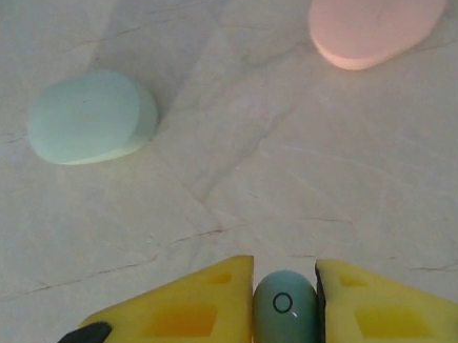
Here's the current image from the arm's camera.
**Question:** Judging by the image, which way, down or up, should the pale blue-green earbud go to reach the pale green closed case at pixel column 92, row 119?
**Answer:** up

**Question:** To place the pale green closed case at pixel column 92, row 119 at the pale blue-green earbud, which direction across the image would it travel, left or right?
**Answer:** right

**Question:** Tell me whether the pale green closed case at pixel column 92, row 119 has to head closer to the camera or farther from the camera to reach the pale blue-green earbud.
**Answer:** closer

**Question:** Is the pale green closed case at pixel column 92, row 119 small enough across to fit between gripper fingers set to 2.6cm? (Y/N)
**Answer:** N

